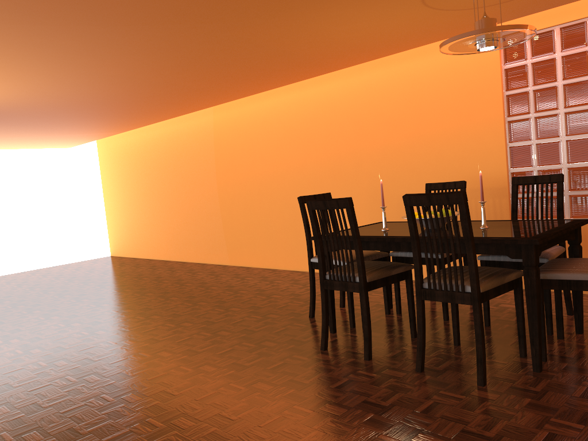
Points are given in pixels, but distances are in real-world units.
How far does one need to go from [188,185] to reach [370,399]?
468cm

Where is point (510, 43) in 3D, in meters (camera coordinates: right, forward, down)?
(1.06, 2.50, -0.87)

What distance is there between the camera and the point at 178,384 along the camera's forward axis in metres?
2.41

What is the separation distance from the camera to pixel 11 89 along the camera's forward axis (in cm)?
349

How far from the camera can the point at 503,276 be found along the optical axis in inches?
87.0

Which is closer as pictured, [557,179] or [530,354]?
[530,354]

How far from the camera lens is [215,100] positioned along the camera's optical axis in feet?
15.6

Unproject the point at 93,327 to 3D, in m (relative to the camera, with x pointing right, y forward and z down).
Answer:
(-1.43, 3.64, 0.77)

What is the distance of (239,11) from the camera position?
238 cm

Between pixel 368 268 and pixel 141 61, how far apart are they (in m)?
1.85

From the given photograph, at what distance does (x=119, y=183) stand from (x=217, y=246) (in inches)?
96.7

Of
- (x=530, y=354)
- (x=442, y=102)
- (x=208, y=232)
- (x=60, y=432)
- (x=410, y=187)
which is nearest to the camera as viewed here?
(x=60, y=432)

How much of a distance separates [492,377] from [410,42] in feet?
7.01

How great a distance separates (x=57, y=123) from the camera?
5.16m

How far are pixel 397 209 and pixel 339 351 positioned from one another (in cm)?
183

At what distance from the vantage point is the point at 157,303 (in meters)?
4.24

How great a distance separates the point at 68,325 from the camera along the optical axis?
3.77 m

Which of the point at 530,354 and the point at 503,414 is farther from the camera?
the point at 530,354

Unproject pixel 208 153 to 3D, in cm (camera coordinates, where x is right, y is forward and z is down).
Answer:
(-100, 593, -79)

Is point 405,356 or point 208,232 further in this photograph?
point 208,232

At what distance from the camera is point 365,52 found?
11.3 ft

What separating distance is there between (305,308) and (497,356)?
4.97 feet

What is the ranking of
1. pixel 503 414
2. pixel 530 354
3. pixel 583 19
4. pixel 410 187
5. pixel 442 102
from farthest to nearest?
pixel 410 187
pixel 442 102
pixel 583 19
pixel 530 354
pixel 503 414
